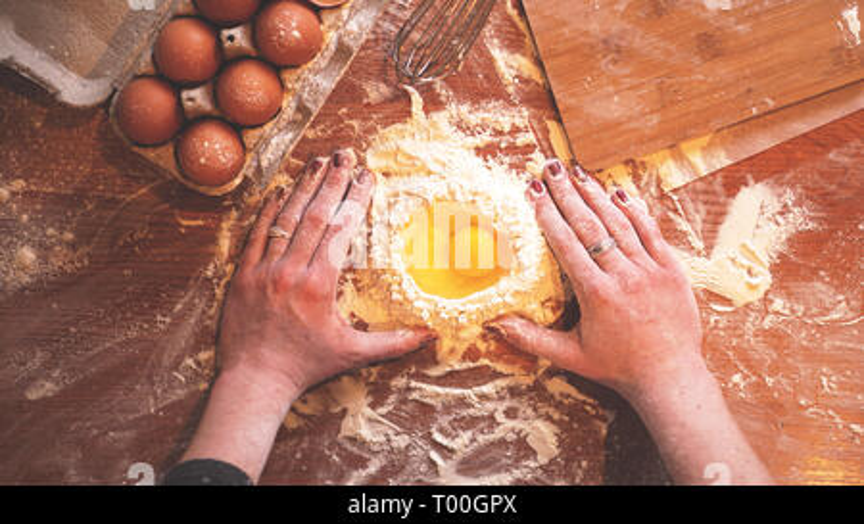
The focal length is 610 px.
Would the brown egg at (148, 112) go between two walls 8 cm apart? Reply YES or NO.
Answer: YES
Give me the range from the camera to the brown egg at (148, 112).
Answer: Looks like 16.3 in.
